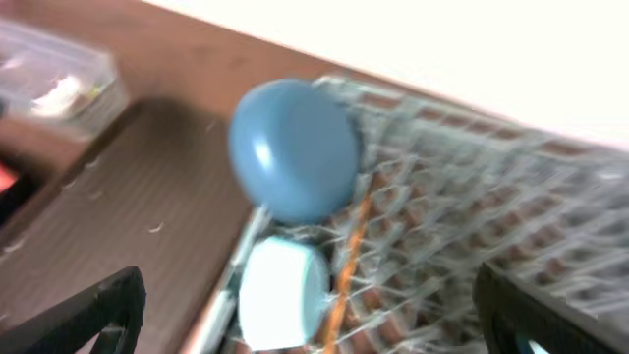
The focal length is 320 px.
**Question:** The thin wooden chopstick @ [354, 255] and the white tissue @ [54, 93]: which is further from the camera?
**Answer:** The white tissue

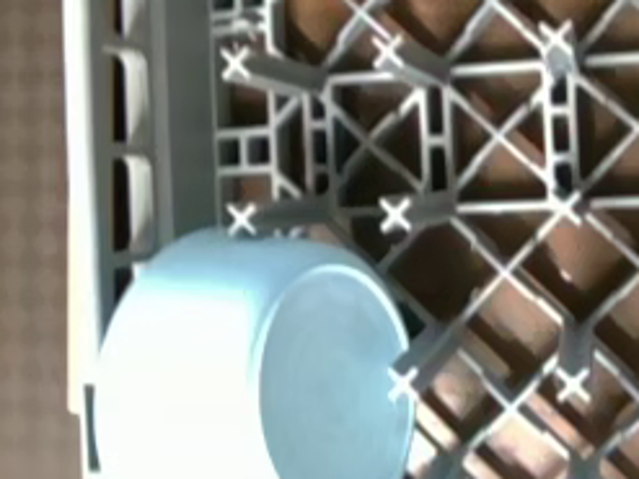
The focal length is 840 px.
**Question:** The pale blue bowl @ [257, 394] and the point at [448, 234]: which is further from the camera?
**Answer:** The point at [448, 234]

